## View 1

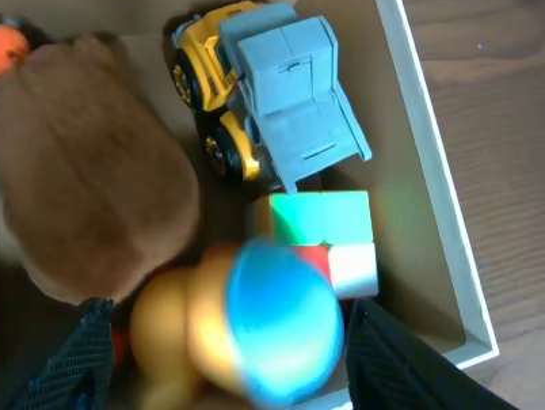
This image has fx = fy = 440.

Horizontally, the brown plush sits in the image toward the left.
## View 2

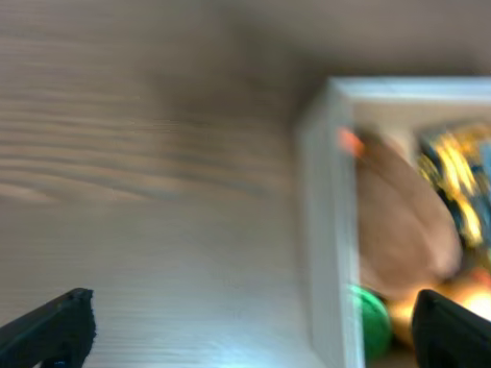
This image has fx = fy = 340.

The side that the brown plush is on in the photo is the right.
